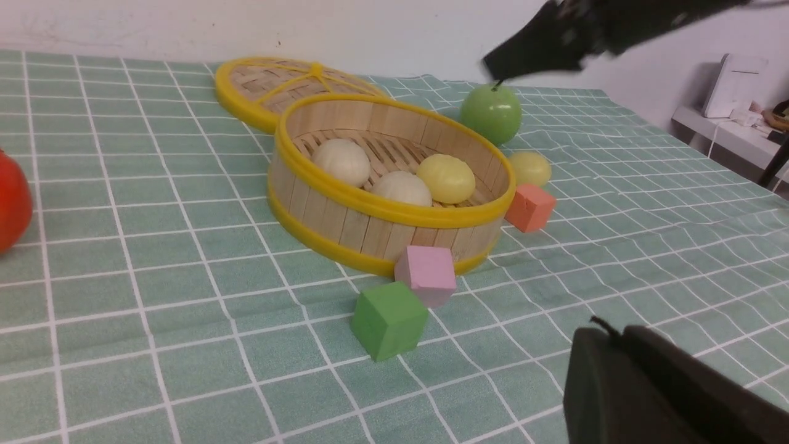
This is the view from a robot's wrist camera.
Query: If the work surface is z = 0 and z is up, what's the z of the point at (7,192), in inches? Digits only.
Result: 1.9
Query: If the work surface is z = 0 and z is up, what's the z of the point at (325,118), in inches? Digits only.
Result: 1.6
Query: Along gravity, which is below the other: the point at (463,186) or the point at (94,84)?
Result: point at (94,84)
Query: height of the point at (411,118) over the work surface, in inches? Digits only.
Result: 2.1
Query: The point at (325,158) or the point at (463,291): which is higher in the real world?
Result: point at (325,158)
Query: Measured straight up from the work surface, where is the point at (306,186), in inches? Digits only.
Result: 1.9
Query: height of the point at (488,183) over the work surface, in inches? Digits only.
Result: 1.4
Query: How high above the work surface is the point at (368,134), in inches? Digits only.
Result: 1.0
